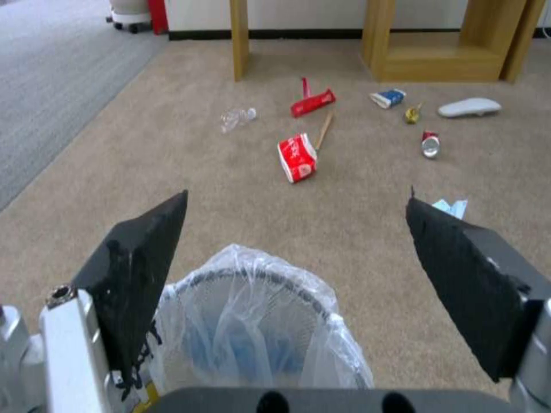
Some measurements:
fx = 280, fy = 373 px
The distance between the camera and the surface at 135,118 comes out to 113.1 centimetres.
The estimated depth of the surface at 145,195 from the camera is 80.8 centimetres.
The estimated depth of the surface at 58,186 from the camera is 84.1 centimetres.
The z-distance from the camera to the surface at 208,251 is 66.7 centimetres.
